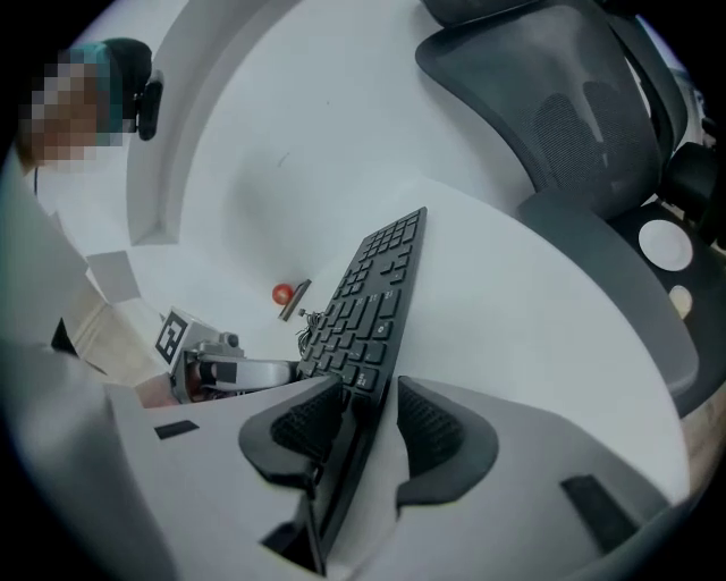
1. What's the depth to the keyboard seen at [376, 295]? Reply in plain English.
The keyboard seen at [376, 295] sits 5.9 in from the camera.
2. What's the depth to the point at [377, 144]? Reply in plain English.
The point at [377, 144] sits 13.4 in from the camera.
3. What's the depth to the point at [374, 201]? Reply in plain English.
The point at [374, 201] sits 17.1 in from the camera.
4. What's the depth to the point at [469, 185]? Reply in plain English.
The point at [469, 185] sits 14.8 in from the camera.
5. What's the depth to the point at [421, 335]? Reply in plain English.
The point at [421, 335] sits 5.0 in from the camera.
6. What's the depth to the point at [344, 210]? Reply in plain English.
The point at [344, 210] sits 17.9 in from the camera.
